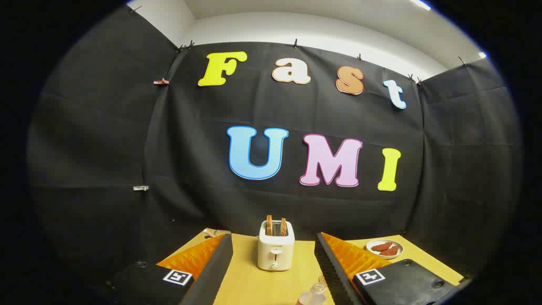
**So how far is the white toaster at column 276, row 245 from the small plate at column 385, row 248? No need to be exact.**
around 58 cm

**the small plate at column 385, row 248 further than 30 cm from cam
Reply YES or NO.**
YES

**What distance is there between pixel column 347, row 176 and pixel column 189, row 116? No need to be exact.**
around 98 cm

